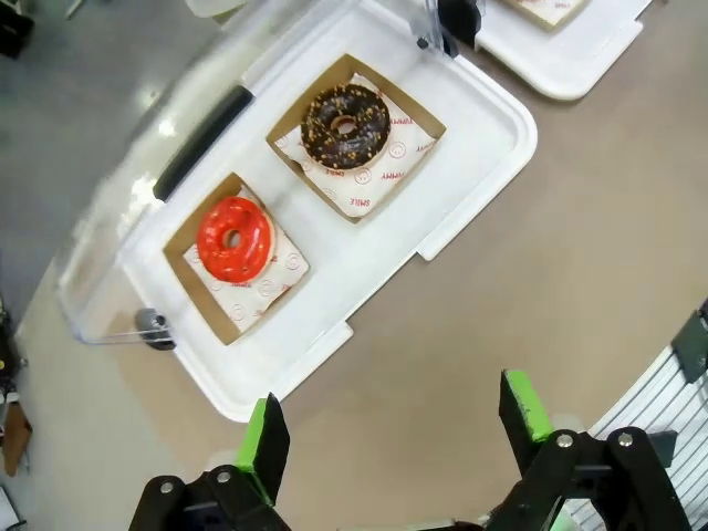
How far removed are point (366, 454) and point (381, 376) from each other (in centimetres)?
8.7

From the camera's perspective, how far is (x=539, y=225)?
395mm

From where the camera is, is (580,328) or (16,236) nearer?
(580,328)

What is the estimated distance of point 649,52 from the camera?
0.387m

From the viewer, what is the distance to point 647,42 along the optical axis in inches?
15.22

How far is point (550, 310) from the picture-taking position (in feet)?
1.276

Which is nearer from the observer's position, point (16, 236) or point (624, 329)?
point (624, 329)

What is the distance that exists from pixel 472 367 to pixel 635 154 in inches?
13.05

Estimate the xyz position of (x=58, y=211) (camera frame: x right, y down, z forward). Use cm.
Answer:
(-123.4, -26.6, 139.9)

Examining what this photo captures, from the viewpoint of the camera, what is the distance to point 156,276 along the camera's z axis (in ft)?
1.377

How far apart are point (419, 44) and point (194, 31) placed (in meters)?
1.462

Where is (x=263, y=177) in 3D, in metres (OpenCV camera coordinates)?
(-0.088, -0.103, 0.414)

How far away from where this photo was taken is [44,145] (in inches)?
57.49

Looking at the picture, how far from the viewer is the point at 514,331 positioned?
391 mm

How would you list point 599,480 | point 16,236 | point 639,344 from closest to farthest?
1. point 599,480
2. point 639,344
3. point 16,236

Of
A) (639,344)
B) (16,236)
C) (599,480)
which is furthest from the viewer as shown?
(16,236)

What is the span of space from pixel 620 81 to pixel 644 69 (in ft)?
0.203

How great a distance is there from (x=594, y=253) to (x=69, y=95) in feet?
6.904

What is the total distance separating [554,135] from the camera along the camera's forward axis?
39.7 cm

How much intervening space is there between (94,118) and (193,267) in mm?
1517

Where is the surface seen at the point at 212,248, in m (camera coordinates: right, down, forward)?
(-0.135, -0.026, 0.393)

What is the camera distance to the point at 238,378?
0.402 meters

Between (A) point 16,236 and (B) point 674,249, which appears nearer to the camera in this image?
(B) point 674,249
